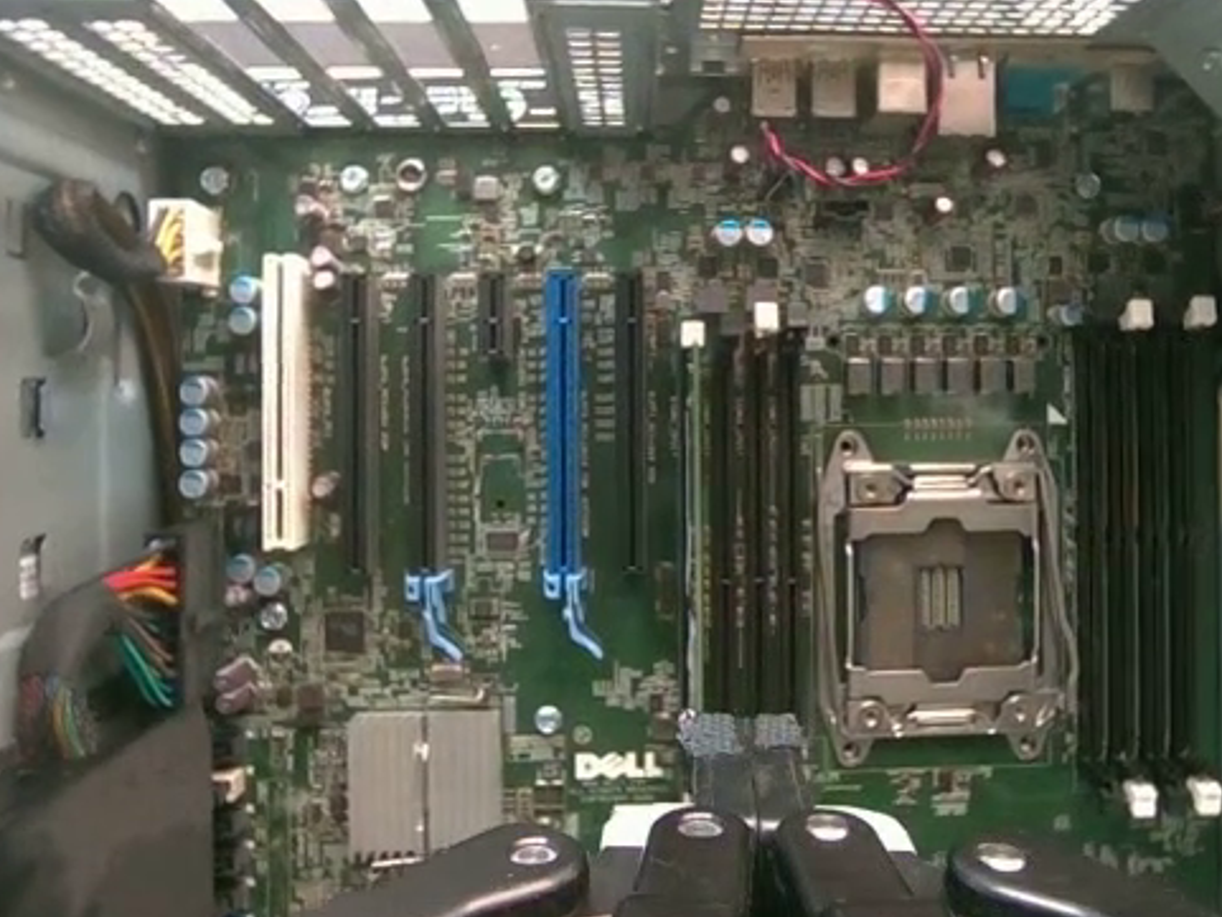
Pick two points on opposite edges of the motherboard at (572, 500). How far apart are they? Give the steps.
Real size: about 31.2 cm
Edge pixels: (219, 511), (1207, 482)
Size in pixels = sqrt((1207 - 219)^2 + (511 - 482)^2) = 988 px
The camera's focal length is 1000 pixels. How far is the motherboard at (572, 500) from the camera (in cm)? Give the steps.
Depth = focal length * real size / size in pixels = 1000 * 31.2 / 988 = 31.6 cm
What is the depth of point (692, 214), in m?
0.315
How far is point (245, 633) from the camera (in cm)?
30.5
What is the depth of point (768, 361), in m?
0.309
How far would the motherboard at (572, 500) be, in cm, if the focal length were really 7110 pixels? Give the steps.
Depth = focal length * real size / size in pixels = 7110 * 31.2 / 988 = 224.5 cm
